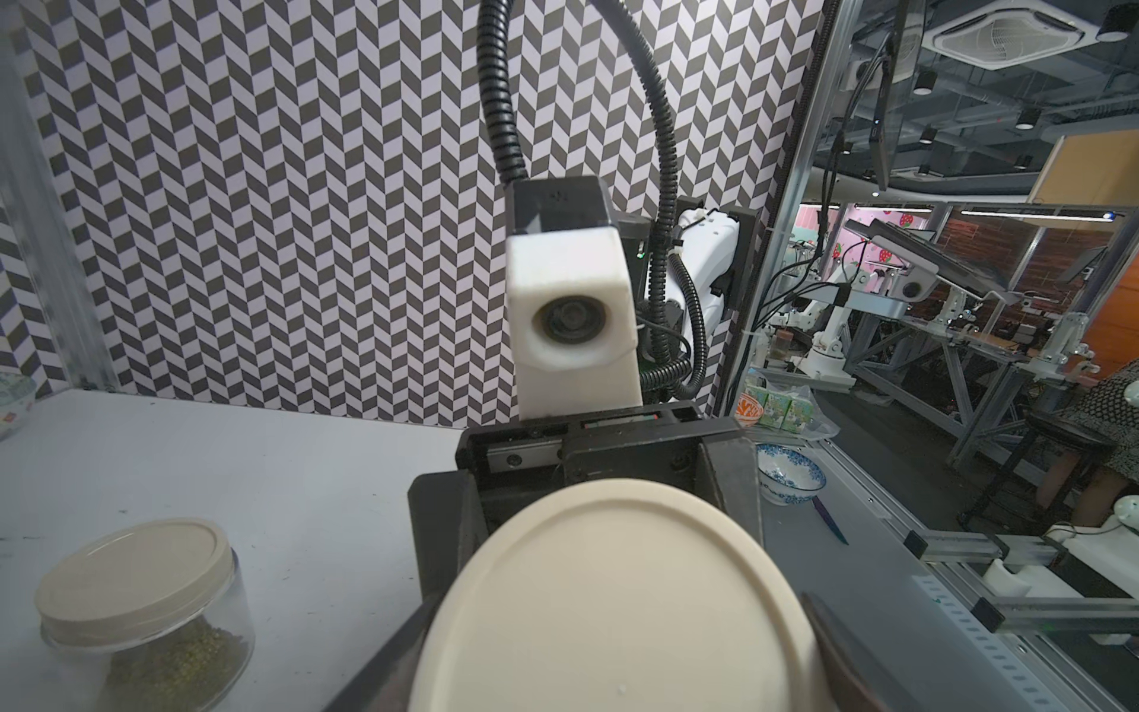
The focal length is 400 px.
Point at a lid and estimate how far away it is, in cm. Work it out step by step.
Pixel: (623, 604)
Edge pixels: (446, 595), (794, 595)
Apparent size = 794 - 446 = 348 px
Real size ≈ 6.6 cm
Depth = focal length · real size / apparent size = 400 · 6.6 / 348 = 7.6 cm
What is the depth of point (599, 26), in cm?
52.4
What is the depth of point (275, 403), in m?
0.658
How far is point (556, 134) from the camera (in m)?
0.564
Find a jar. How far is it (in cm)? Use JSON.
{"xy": [144, 609], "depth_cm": 22.5}
